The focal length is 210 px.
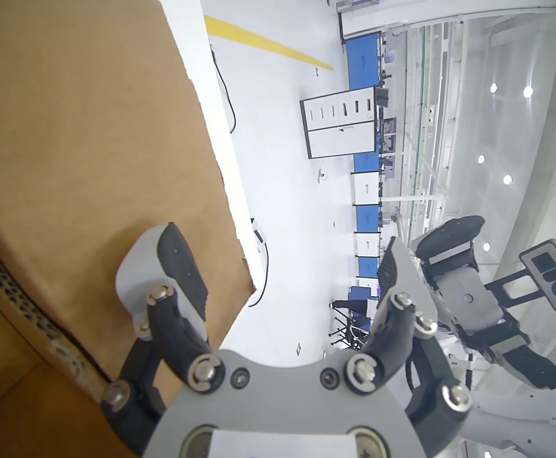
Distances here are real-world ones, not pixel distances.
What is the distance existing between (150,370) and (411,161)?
6.730 m

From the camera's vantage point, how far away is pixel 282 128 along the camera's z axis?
2094 millimetres

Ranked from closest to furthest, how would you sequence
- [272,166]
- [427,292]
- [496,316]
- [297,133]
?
1. [427,292]
2. [496,316]
3. [272,166]
4. [297,133]

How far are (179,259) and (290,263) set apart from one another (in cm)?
233.1

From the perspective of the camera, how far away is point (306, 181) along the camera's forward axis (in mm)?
2755

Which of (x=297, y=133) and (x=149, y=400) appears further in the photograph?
(x=297, y=133)

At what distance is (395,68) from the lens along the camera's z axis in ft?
15.035

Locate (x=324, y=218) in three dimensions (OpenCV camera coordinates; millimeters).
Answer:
(779, -166, 3511)

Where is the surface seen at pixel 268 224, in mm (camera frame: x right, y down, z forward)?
(-83, -42, 1904)

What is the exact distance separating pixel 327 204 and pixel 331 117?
1.482 m

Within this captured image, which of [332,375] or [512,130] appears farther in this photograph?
[512,130]

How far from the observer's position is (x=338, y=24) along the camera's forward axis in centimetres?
401.6

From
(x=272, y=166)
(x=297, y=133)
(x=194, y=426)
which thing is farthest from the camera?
(x=297, y=133)

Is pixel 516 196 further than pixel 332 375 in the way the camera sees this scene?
Yes

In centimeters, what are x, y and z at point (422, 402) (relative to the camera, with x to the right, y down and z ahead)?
(4.7, 5.6, 6.3)

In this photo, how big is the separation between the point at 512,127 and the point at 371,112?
3830 millimetres

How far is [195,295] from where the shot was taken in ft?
0.318

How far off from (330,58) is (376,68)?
4.834ft

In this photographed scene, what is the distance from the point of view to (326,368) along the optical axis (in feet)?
0.199

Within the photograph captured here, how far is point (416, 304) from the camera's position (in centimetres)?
8.2

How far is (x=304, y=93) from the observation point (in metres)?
2.588

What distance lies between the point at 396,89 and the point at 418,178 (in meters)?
2.308

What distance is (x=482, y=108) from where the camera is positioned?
3.986 m
